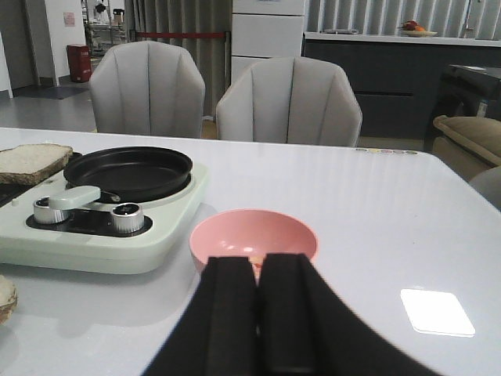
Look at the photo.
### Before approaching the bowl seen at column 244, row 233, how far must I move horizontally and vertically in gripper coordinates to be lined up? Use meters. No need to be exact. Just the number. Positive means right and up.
(-0.01, -0.14)

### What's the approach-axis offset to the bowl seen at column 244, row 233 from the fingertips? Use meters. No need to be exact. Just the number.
0.29

